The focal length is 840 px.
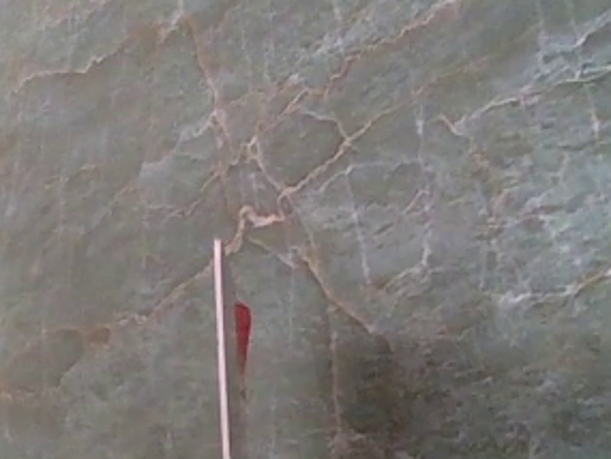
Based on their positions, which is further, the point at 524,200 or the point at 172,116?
the point at 172,116

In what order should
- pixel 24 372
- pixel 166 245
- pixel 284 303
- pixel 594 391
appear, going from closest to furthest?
pixel 594 391, pixel 284 303, pixel 166 245, pixel 24 372

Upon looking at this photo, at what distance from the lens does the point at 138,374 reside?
0.191 m

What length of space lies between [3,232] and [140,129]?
0.266 feet

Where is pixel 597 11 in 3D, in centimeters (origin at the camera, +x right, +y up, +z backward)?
(4.1, 3.0, -12.5)

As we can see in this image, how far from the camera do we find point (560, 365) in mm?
115

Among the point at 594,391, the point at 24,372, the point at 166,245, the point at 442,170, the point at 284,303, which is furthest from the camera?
the point at 24,372

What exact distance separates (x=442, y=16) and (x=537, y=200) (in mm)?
40

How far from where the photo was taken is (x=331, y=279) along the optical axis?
0.497 ft

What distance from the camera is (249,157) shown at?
0.178m

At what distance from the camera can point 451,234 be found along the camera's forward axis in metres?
0.134

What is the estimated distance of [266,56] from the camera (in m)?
0.181

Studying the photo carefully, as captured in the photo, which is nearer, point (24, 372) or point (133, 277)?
point (133, 277)

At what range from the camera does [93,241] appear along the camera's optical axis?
220mm

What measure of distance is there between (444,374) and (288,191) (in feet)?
0.175

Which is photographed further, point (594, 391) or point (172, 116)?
point (172, 116)

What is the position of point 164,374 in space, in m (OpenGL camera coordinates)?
(-0.032, -0.032, -0.184)

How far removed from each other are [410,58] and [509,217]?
37mm

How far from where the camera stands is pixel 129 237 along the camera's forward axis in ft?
0.681

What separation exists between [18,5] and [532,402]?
0.812 feet

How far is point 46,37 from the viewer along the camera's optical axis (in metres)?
0.272

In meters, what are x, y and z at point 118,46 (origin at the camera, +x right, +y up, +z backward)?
(-0.051, 0.050, -0.233)

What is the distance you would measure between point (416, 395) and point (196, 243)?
72 mm
